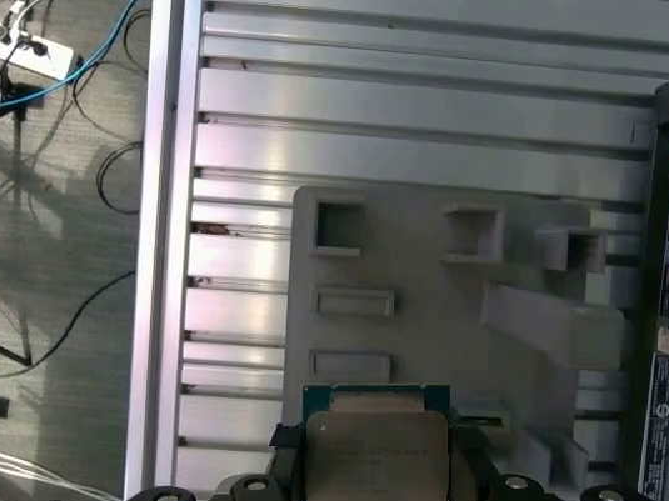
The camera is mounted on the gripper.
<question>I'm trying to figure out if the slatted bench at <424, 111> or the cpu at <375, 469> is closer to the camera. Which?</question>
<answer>It's the cpu.</answer>
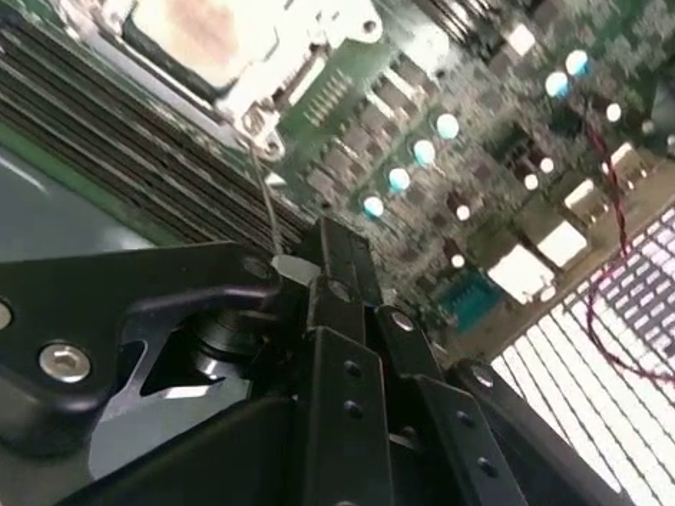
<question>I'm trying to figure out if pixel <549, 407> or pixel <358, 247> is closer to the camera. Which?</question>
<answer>It's pixel <358, 247>.</answer>
